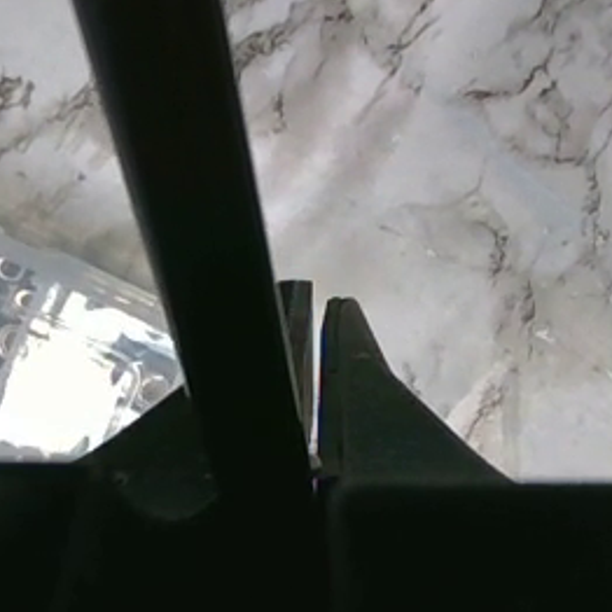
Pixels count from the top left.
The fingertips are 15 centimetres off the tabletop.
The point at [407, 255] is 0 centimetres above the tabletop.
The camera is 29 centimetres above the tabletop.
